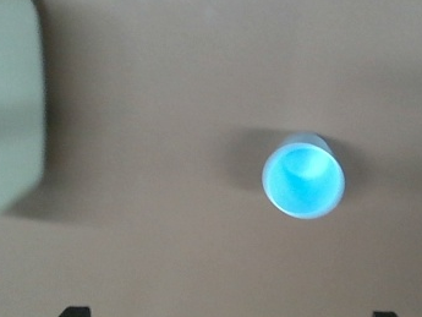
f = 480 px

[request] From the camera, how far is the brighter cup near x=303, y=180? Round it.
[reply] 0.53 m
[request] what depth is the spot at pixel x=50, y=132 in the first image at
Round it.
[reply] 0.58 m
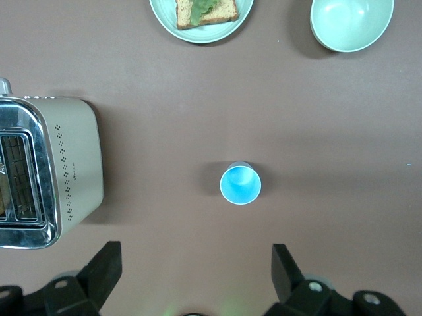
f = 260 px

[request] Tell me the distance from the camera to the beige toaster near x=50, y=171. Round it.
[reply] 0.39 m
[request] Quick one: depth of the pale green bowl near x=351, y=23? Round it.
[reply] 0.47 m
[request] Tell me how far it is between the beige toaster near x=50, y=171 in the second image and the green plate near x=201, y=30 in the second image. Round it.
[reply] 0.37 m
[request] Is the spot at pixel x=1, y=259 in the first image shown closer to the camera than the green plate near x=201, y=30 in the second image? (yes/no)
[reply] no
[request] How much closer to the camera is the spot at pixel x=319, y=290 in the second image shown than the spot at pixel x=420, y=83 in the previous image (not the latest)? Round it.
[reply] 0.39 m
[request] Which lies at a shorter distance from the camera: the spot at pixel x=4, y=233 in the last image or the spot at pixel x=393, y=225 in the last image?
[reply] the spot at pixel x=4, y=233 in the last image
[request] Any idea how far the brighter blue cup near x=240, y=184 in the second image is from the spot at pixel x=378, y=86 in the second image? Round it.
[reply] 0.34 m
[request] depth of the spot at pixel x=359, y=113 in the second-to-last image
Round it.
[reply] 0.51 m
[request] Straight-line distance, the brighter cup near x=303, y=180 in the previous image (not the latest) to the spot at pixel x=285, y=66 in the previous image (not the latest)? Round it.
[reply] 0.13 m
